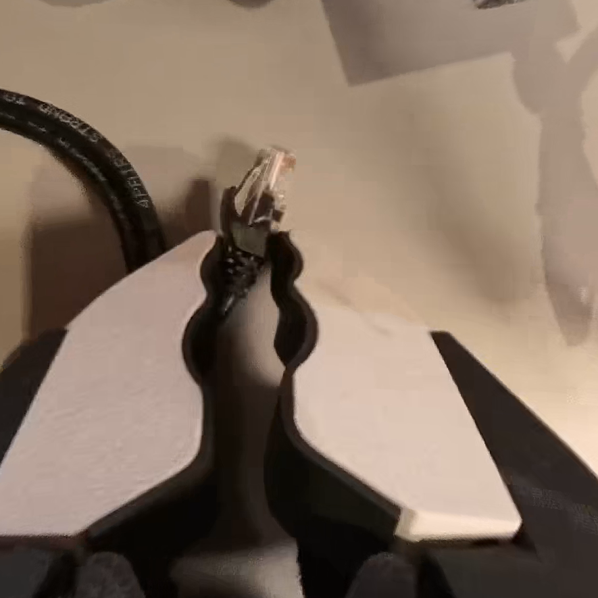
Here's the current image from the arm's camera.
the spot at (342, 338) camera depth: 9.5 centimeters
viewer distance to the spot at (461, 157): 15.6 centimeters
depth to the spot at (446, 571): 6.4 centimeters
measured depth of the spot at (274, 555): 14.1 centimeters
the spot at (39, 128) z distance from camera: 13.4 centimeters
the spot at (504, 92) depth estimate: 15.9 centimeters
